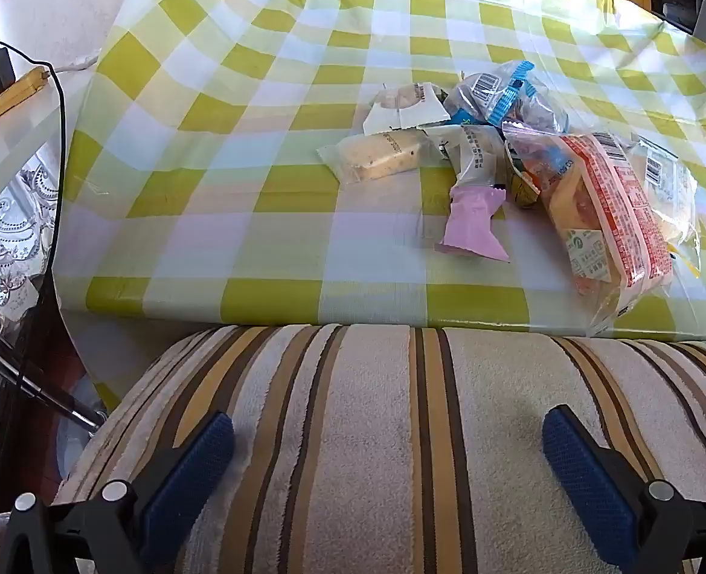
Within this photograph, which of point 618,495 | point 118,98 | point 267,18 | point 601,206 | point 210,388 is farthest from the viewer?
point 267,18

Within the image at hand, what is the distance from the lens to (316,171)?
269mm

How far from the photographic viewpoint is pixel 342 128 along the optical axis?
308 mm

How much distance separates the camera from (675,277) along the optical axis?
0.197 m

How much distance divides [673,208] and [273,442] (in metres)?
0.291

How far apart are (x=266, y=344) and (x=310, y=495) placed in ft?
0.269

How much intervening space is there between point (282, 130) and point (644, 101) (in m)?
0.508

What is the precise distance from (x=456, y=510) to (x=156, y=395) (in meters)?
0.125

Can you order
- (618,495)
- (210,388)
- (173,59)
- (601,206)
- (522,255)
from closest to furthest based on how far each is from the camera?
(618,495) < (210,388) < (601,206) < (522,255) < (173,59)

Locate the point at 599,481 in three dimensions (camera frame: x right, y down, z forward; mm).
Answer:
(57, 45, 64)

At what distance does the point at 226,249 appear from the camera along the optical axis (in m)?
0.225

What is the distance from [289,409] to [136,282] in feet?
0.521

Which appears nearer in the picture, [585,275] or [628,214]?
[628,214]

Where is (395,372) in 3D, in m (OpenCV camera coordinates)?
(0.015, 0.031, 0.132)

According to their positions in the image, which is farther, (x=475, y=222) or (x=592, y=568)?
(x=475, y=222)

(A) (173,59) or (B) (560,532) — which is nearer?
(B) (560,532)

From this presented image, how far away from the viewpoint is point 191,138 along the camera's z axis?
0.305m

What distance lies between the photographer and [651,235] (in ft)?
0.504

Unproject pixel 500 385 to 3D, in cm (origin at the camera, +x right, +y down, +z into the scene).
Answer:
(5.2, 3.5, 12.1)

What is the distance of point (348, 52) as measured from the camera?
423 mm

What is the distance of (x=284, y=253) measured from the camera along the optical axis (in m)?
0.220

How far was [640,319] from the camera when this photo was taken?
17.9 centimetres

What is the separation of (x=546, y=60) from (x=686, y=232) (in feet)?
1.263
